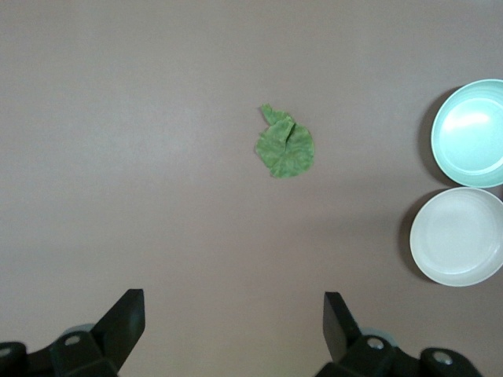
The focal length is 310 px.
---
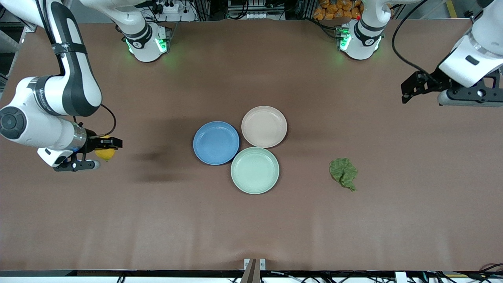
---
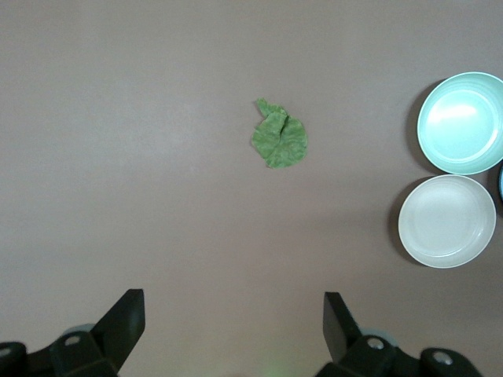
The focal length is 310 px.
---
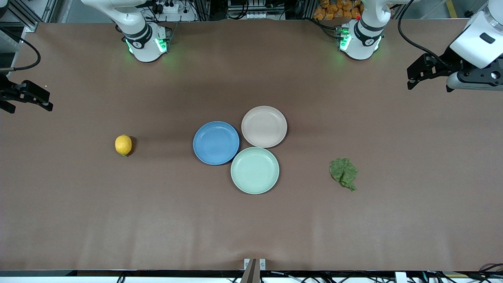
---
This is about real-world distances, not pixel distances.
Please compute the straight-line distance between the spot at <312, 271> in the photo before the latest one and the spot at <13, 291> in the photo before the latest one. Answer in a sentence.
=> My estimate is 0.680m.
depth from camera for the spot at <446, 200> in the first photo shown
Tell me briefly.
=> 0.593m.
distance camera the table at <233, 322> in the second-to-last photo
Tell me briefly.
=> 0.687m or so.
